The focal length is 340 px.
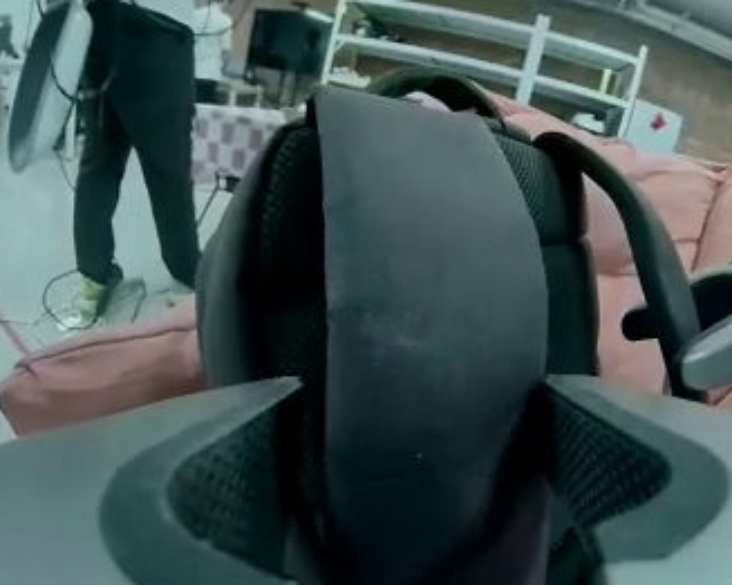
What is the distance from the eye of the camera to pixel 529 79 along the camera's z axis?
7.805ft

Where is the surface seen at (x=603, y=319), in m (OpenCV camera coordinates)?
(0.305, 0.048, 0.384)

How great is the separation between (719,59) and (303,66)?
16.118 feet

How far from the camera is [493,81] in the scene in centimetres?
281.5

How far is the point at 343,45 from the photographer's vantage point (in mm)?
3010

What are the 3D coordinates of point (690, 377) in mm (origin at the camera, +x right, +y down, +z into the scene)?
(156, 52, 126)

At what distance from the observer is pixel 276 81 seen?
3486mm

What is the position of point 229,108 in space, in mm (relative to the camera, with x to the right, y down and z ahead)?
(-587, -721, 1241)

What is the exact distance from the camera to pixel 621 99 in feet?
7.04

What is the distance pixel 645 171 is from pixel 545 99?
3.25 metres

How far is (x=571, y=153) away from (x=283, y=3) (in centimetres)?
478.1

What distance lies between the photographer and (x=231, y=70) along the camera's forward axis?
11.848 feet

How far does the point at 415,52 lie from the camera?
265.4cm

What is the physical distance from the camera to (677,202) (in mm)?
346

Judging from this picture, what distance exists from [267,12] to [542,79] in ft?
10.56

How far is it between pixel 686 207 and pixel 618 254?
130 millimetres

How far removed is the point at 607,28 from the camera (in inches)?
90.22
